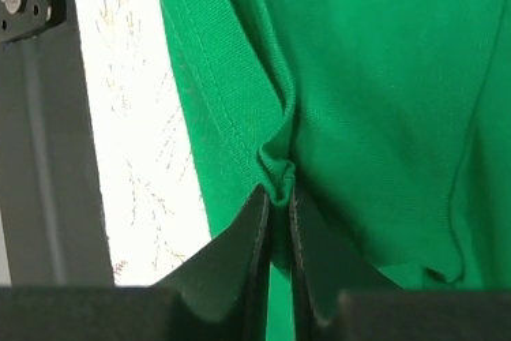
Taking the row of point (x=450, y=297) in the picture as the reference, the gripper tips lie above it.
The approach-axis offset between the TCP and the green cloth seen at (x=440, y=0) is 3.6 cm.
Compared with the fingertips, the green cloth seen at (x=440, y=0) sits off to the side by 4.3 cm right.
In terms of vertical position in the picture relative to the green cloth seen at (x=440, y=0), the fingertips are further down.
